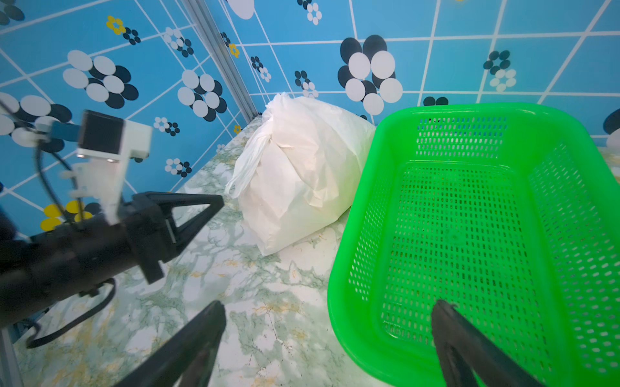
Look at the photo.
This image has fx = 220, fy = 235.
closer to viewer the surface at [108, 339] vs the surface at [498, 310]: the surface at [498, 310]
the surface at [513, 236] observed depth: 30.1 cm
the surface at [548, 64] depth from viewpoint: 35.1 cm
depth reading for the surface at [69, 352]: 35.7 cm
